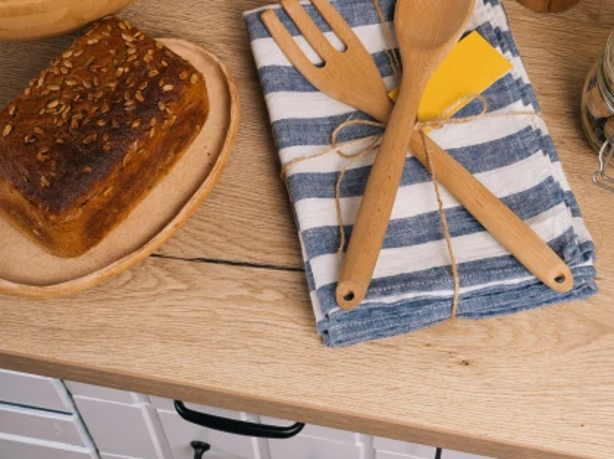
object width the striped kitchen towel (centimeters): 22.1
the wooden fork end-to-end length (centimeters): 31.1
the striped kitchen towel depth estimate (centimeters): 113.9
